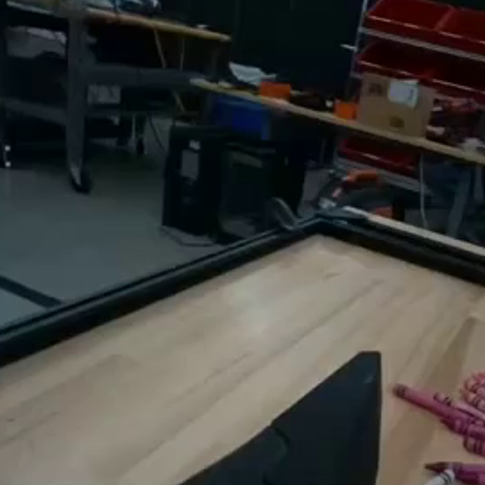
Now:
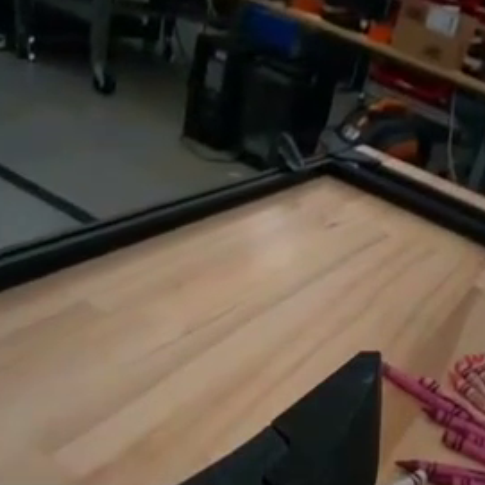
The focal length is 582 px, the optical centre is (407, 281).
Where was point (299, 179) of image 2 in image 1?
[294, 239]
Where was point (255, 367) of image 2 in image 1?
[282, 397]
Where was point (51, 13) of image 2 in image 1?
[25, 122]
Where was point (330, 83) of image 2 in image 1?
[300, 162]
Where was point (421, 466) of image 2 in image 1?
[448, 466]
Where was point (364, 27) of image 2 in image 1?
[329, 106]
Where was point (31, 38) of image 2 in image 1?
[7, 147]
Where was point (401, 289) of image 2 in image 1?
[403, 324]
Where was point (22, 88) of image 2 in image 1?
[0, 194]
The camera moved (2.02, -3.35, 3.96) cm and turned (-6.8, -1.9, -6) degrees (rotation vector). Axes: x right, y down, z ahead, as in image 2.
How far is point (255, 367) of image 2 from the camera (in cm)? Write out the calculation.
Match in image 1: (282, 397)
Lens distortion: small
With the camera's turn undone = (282, 397) rotated by (6.8, 1.9, 6) degrees = (296, 314)
Shift in y = 314 - 367 = -53 px
Pixels from centre = 314 - 281 = 33 px
Depth = (focal length * move down - pixels from centre * move ahead) / shift = (582 * (-3.35) - 33 * 3.96) / (-53) = (-1949.7 - 130.68) / (-53) = -2080.38 / (-53) = 39.3 cm
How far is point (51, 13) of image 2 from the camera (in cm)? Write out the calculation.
Match in image 1: (25, 122)
Lens distortion: too large to triangulate
Estimated depth ~ 335.4 cm
